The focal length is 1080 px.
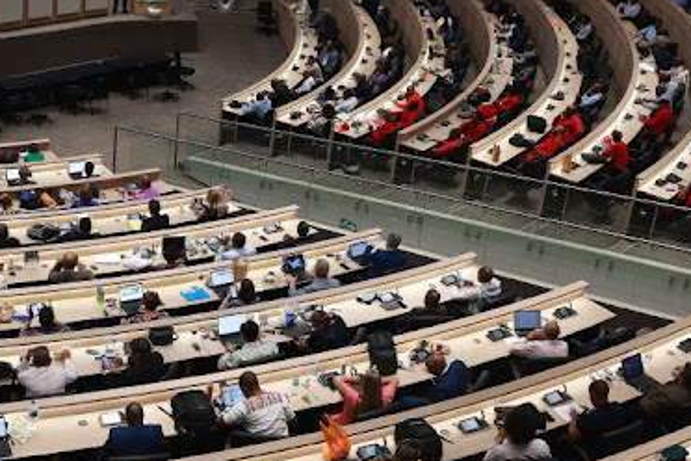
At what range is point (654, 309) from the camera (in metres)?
10.7

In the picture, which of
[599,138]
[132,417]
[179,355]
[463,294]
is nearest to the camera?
[132,417]

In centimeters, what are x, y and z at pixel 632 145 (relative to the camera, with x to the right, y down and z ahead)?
(389, -115, 1492)

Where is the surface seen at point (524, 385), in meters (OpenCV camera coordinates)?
(1.34, 1.16, 8.21)

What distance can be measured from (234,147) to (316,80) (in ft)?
15.8

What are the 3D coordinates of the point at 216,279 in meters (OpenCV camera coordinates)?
(-1.20, 0.46, 10.00)

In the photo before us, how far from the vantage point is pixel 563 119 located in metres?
15.7

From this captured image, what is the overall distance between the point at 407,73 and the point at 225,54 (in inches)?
212

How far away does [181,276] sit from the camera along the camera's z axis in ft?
32.5

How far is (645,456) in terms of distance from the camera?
24.0ft

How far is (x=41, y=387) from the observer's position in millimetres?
7835

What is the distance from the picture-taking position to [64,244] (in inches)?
416

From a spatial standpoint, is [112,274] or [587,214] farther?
[587,214]

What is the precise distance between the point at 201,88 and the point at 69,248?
1060cm

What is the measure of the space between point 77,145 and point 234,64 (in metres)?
5.77

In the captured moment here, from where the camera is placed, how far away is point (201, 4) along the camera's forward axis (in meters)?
25.6

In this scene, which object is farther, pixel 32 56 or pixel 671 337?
pixel 32 56

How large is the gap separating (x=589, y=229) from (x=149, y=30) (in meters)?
13.1

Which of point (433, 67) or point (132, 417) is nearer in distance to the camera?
point (132, 417)

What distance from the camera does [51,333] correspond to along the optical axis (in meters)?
8.73

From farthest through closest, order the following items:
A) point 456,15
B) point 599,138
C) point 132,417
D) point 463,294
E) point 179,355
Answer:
1. point 456,15
2. point 599,138
3. point 463,294
4. point 179,355
5. point 132,417

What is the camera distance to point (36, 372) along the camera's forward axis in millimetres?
7854

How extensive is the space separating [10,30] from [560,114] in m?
10.4
